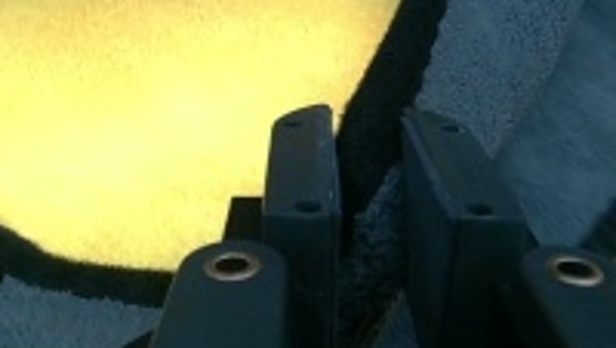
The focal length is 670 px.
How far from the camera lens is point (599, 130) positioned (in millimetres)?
191

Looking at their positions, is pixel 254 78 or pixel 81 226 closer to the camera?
pixel 81 226

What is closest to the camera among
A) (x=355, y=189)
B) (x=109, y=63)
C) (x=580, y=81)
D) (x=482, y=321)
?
(x=482, y=321)

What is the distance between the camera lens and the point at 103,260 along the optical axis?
13.4cm

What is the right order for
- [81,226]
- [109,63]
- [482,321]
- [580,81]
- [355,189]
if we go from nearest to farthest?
[482,321], [355,189], [81,226], [109,63], [580,81]

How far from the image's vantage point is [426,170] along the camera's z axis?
0.285 ft

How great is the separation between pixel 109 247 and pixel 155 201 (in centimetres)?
1.7

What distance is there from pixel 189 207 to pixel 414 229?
7.1 centimetres

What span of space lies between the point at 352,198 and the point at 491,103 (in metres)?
0.05

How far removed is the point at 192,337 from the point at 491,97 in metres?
0.10

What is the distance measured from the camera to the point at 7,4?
174 mm

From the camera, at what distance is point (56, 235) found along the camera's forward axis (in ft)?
0.45

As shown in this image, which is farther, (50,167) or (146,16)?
(146,16)

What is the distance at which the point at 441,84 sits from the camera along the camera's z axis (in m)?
0.13

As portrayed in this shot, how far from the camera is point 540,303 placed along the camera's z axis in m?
0.07

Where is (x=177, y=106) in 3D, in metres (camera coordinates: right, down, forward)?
(-0.033, -0.017, 0.168)

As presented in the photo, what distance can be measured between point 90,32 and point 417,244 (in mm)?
120

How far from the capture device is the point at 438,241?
8.1 cm

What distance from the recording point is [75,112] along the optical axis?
163mm

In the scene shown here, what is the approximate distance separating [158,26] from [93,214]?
0.06m

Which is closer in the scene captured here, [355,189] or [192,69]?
[355,189]

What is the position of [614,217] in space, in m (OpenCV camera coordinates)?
(0.080, 0.011, 0.176)

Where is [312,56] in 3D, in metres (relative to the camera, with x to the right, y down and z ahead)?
(0.001, -0.032, 0.182)
